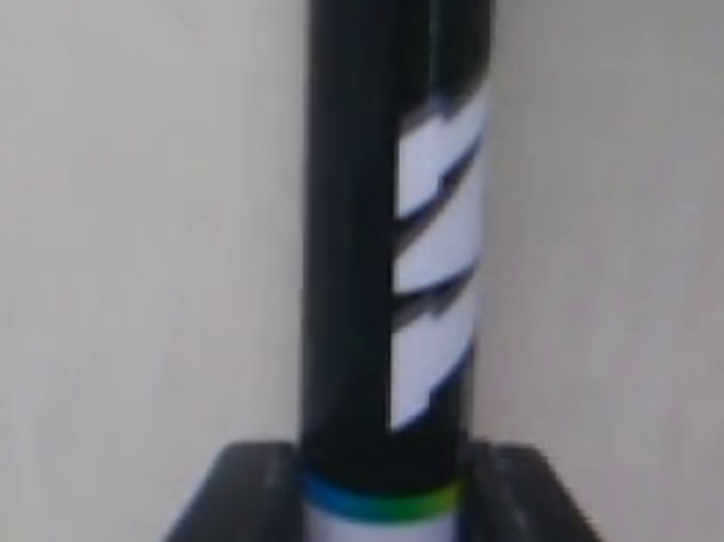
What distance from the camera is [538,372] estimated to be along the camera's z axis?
0.427ft

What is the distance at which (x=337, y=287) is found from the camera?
0.317ft

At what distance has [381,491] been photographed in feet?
0.328

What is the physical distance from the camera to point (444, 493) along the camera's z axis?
10.2 centimetres

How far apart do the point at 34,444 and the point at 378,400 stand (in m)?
0.060

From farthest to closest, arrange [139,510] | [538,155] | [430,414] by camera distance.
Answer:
[139,510] > [538,155] > [430,414]

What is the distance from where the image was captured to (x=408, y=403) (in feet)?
0.320

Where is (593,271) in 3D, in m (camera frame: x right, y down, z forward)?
(0.021, 0.000, 0.126)

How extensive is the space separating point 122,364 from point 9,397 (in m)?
0.013

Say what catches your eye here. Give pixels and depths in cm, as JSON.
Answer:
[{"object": "marker", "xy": [414, 136], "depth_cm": 9.0}]

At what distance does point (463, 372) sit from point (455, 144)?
0.018 meters

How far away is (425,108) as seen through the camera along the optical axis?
90 mm

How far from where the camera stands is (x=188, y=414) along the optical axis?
0.458ft

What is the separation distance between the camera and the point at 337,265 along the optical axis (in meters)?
0.096

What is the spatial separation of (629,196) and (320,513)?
4.2 cm

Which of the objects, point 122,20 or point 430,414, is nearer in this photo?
point 430,414

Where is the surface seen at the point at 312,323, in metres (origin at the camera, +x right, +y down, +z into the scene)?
(-0.004, 0.004, 0.100)
